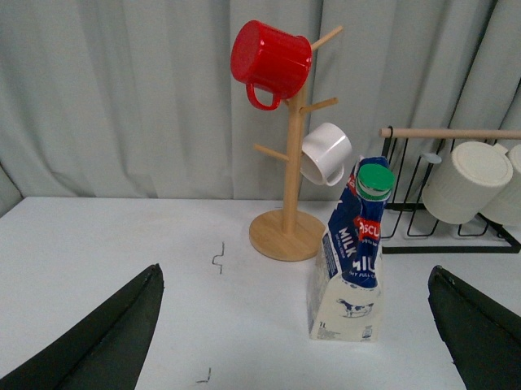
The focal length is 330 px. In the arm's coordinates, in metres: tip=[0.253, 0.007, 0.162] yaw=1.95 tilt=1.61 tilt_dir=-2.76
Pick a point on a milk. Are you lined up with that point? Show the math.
Milk: at (352, 260)
Where the gripper would land if lowered straight down: below the picture
Offset right in the picture ≈ 0.079 m
Offset up in the picture ≈ 0.156 m
Picture right, in the arm's axes = (cos(yaw), sin(yaw)) = (cos(1.95), sin(1.95)) = (-0.370, 0.929)
Picture up, in the arm's axes = (-sin(yaw), cos(yaw)) = (-0.929, -0.370)
Move = offset right × picture right + offset up × picture up = 0.079 × (-0.370, 0.929) + 0.156 × (-0.929, -0.370) = (-0.174, 0.016) m
Goal = tip + move = (0.253, 0.007) + (-0.174, 0.016) = (0.079, 0.023) m
Distance to move = √((-0.174)² + 0.016²) = 0.175 m
Lined up (within 0.02 m)? 0.175 ≥ 0.02, so no
